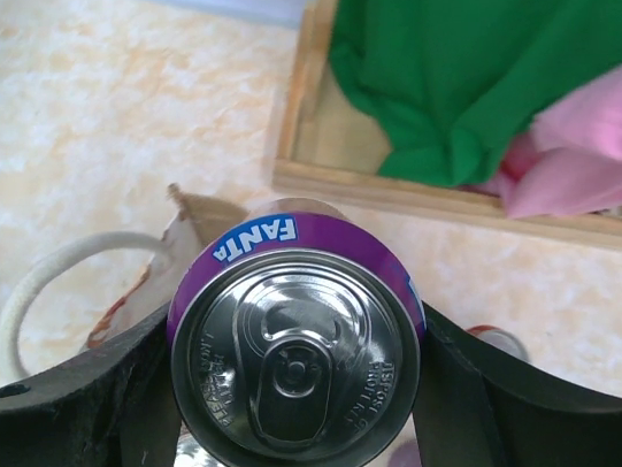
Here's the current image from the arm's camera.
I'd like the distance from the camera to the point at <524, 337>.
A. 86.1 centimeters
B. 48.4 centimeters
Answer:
B. 48.4 centimeters
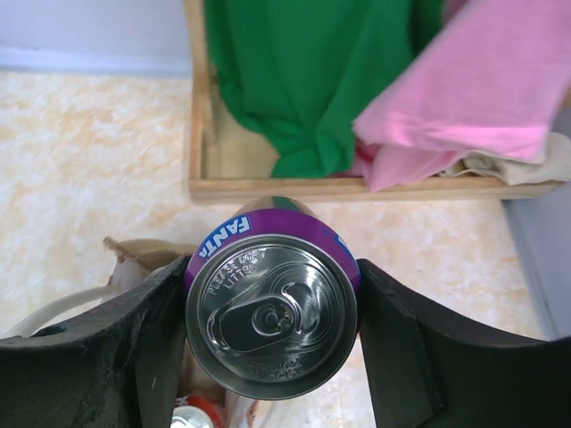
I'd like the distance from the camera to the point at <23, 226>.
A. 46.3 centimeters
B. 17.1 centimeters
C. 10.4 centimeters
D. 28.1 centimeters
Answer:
A. 46.3 centimeters
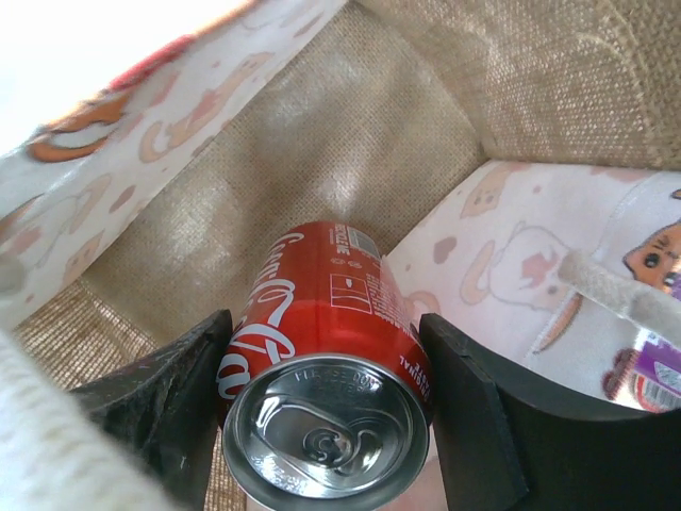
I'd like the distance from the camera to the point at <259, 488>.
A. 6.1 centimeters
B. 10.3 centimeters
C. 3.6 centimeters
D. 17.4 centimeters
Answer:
B. 10.3 centimeters
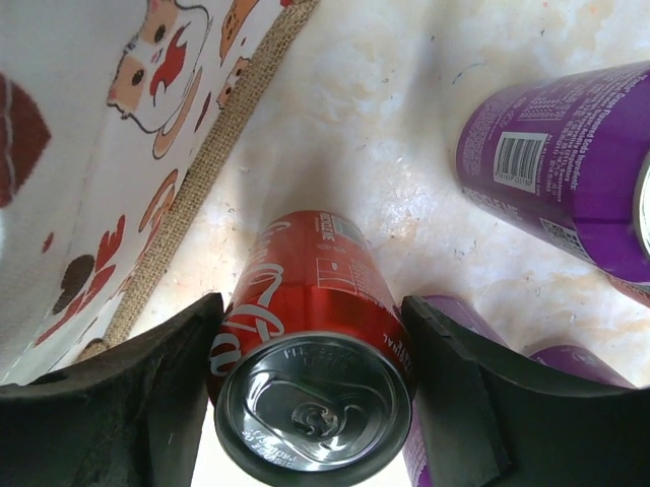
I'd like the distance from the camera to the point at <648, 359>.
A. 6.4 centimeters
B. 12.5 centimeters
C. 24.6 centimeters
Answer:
C. 24.6 centimeters
